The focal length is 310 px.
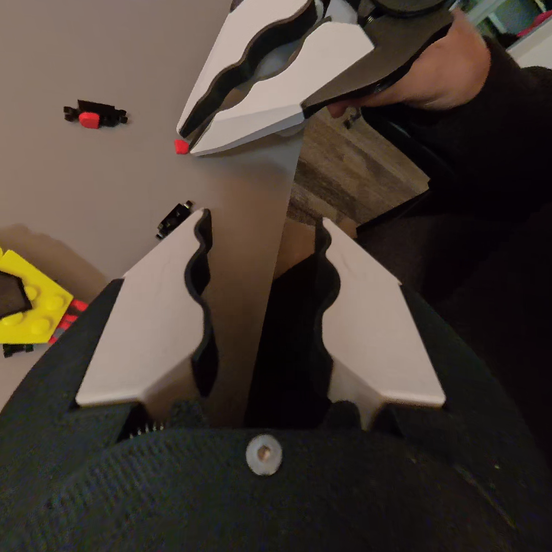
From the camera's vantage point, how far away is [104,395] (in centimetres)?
6.5

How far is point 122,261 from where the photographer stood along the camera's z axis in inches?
5.37

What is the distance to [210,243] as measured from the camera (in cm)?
11.8

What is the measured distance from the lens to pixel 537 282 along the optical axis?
0.160 m

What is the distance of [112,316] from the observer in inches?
3.18

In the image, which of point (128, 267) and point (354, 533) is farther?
point (128, 267)

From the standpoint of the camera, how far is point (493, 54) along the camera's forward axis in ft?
0.633

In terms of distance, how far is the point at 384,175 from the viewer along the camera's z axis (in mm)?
1685

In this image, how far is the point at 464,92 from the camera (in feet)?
0.643

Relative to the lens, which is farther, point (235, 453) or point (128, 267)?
point (128, 267)

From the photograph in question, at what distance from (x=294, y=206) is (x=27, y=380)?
1.207 metres

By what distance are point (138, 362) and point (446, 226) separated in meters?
0.224

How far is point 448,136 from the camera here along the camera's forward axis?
0.227 meters

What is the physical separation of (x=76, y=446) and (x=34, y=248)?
0.096m

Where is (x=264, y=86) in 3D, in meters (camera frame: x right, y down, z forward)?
(-0.006, -0.093, 0.139)

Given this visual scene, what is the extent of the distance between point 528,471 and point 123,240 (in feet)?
0.488

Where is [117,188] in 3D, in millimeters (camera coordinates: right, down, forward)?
(-77, -44, 143)

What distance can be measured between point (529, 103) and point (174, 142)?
0.239 meters

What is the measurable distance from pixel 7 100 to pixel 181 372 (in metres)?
0.149

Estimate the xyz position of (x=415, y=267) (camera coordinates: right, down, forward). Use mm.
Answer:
(89, -8, 200)
